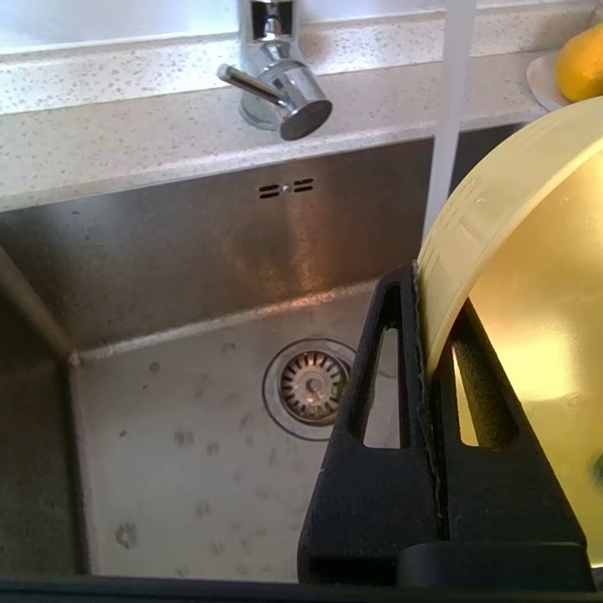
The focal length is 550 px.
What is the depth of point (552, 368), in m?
0.195
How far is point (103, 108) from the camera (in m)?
0.437
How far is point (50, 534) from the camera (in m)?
0.393
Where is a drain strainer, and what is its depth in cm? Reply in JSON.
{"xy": [307, 371], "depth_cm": 55.8}
